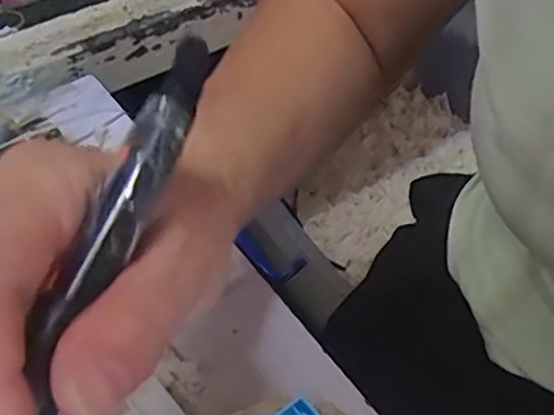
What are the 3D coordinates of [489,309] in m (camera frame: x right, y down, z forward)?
(0.125, 0.060, 0.379)

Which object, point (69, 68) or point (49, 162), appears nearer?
point (49, 162)

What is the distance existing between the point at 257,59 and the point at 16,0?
0.278m

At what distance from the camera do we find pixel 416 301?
1.597 feet

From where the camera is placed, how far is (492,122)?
0.284 meters

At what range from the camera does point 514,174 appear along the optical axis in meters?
0.279

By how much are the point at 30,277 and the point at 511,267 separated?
0.310 metres

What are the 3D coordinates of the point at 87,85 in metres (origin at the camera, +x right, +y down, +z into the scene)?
(-0.131, -0.084, 0.455)

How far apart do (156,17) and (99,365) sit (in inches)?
15.56

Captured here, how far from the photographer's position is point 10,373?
13.6 centimetres

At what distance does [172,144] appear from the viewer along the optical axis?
176 mm

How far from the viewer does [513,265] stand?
1.264ft

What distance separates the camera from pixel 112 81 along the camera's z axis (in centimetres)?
49.2

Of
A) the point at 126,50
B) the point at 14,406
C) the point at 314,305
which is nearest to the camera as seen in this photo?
the point at 14,406

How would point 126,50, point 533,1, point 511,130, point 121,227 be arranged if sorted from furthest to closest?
point 126,50 > point 511,130 > point 533,1 > point 121,227

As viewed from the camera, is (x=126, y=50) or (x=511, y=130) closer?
(x=511, y=130)

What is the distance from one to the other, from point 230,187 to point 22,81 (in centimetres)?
26.8

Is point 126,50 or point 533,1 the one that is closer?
point 533,1

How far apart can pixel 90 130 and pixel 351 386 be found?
23.4 centimetres

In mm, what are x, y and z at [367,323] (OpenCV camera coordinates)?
(70, 90, 495)

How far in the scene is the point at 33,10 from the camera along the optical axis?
503mm

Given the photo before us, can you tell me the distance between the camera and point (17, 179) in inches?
6.25

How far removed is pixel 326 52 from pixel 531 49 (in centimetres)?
11.2
